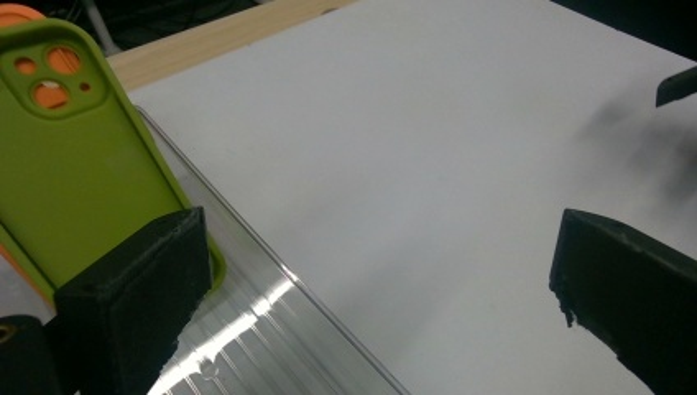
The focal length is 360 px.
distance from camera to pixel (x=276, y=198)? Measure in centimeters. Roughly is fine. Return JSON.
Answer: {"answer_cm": 26}
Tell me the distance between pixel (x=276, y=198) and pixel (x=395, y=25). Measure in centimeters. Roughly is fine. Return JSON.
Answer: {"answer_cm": 28}
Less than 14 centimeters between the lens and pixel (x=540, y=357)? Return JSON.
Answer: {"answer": false}
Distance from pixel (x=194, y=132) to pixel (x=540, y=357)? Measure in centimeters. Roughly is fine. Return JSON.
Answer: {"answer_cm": 29}
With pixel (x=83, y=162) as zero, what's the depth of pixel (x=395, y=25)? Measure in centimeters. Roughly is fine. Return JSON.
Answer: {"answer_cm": 25}
